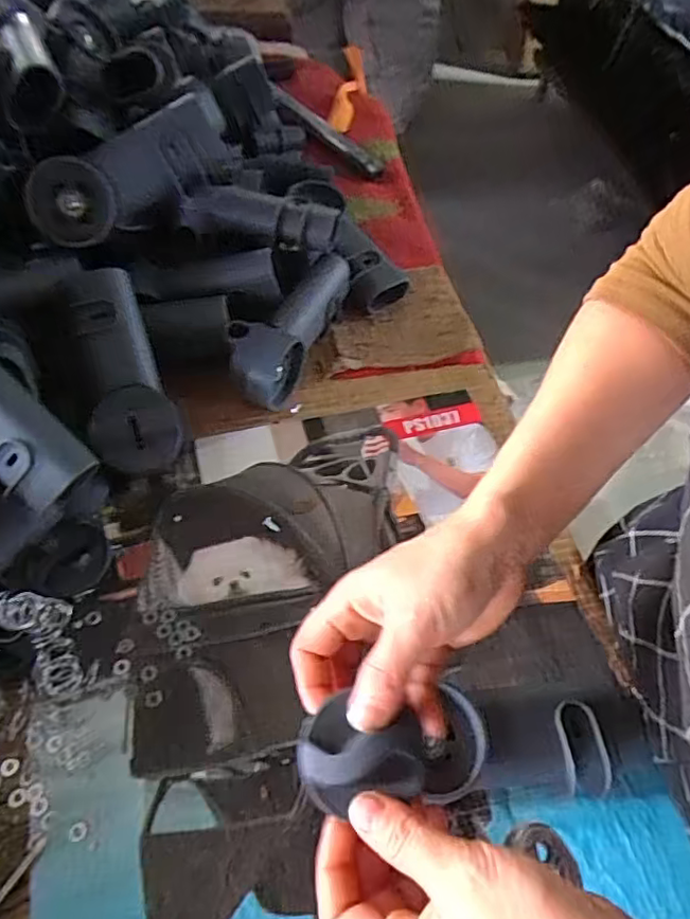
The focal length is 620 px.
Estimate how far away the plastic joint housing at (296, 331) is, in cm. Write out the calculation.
Edges: (335, 253), (251, 403)
True size ≈ 15.6 cm
Apparent size = √((335 - 251)² + (403 - 253)²) = 172 px
Depth = focal length · true size / apparent size = 620 · 15.6 / 172 = 56.2 cm
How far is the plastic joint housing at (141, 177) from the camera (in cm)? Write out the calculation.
Edges: (31, 222), (225, 130)
True size ≈ 17.6 cm
Apparent size = √((225 - 31)² + (222 - 130)²) = 215 px
Depth = focal length · true size / apparent size = 620 · 17.6 / 215 = 50.8 cm
